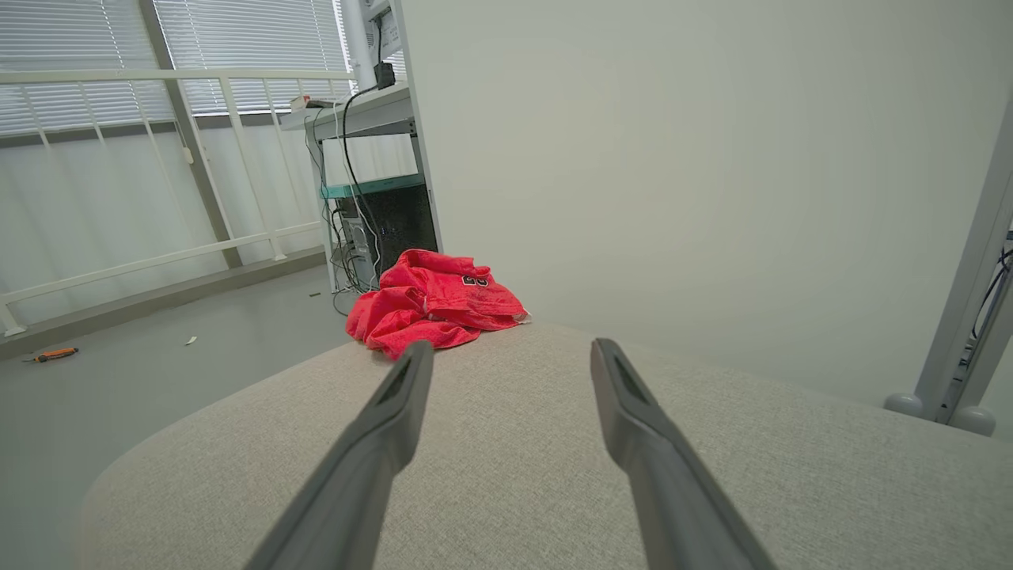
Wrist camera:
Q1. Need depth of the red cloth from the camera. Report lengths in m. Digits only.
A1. 0.48

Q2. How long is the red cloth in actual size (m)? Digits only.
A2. 0.22

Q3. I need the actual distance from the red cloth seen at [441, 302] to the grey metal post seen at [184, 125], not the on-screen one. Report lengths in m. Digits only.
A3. 2.50

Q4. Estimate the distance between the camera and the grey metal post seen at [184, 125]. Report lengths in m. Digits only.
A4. 2.09

